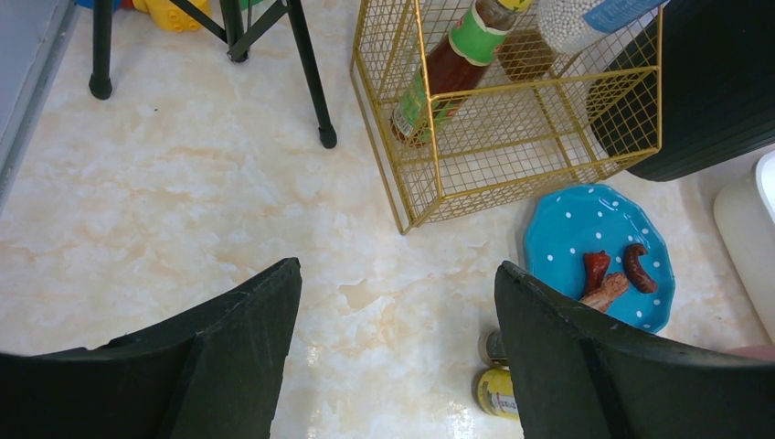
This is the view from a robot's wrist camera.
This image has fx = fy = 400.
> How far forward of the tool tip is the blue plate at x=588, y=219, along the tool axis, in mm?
Roughly 231 mm ahead of the tips.
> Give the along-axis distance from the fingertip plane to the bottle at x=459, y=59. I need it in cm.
Still 21.5 cm.
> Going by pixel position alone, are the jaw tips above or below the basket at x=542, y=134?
In the shot, the jaw tips are below the basket at x=542, y=134.
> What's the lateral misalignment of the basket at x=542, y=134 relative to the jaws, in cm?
19.4 cm to the right or so.
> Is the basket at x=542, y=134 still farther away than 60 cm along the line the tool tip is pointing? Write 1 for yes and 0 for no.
0
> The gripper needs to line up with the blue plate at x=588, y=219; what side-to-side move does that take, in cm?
23.8 cm to the right.
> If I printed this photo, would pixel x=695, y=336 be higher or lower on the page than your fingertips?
Pixel x=695, y=336 is lower in the photo.
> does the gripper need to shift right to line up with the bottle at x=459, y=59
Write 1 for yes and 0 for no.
1
